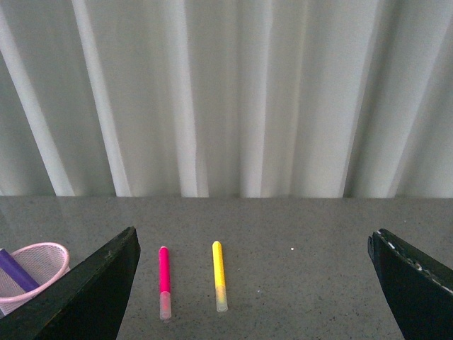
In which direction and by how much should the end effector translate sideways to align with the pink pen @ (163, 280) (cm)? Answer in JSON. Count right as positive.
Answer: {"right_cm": -10.7}
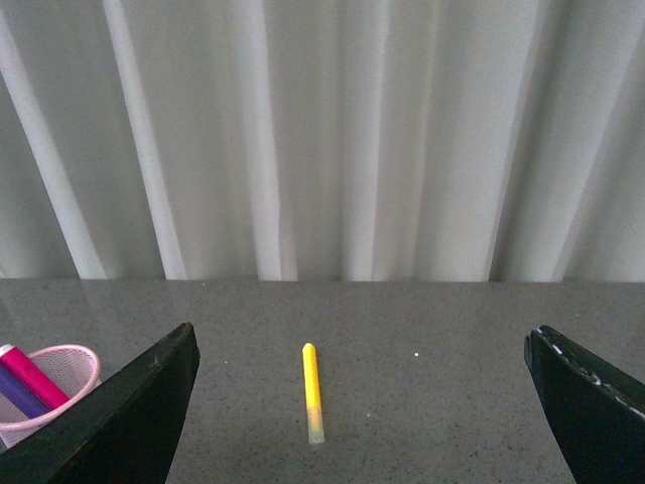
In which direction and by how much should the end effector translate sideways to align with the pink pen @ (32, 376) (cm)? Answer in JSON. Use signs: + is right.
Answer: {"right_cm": -27.0}
